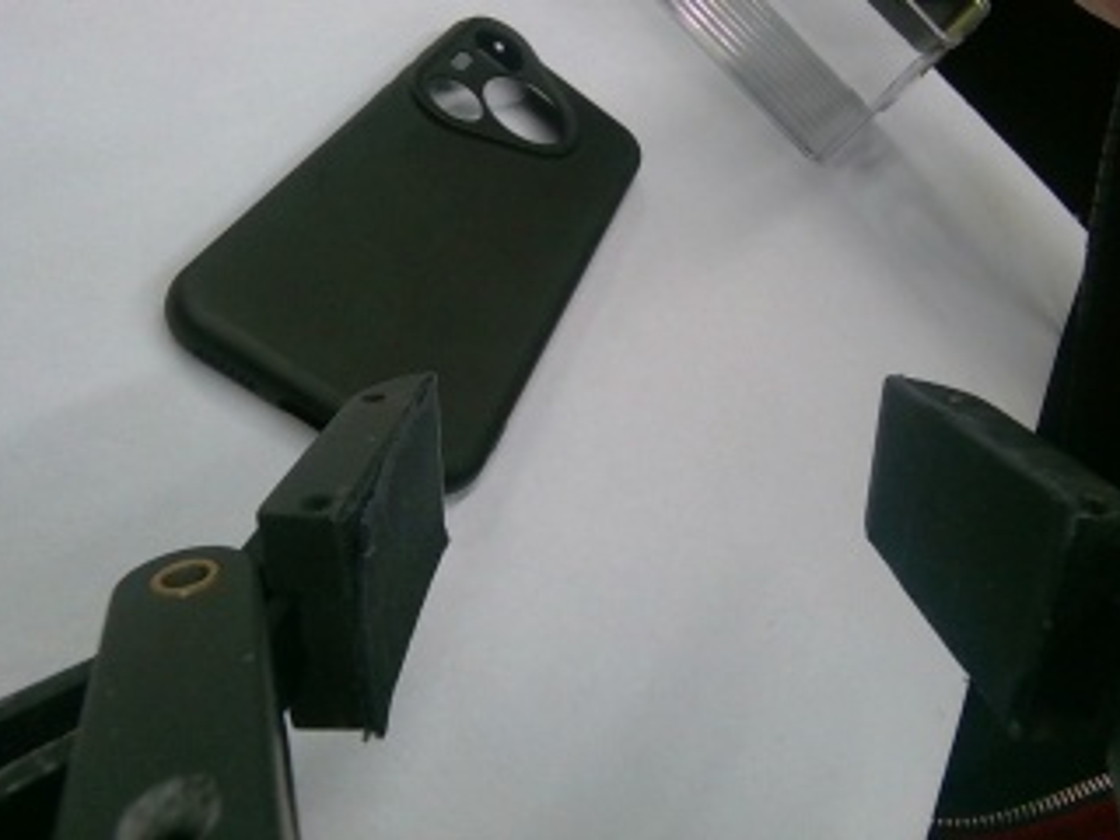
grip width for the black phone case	7.5 centimetres
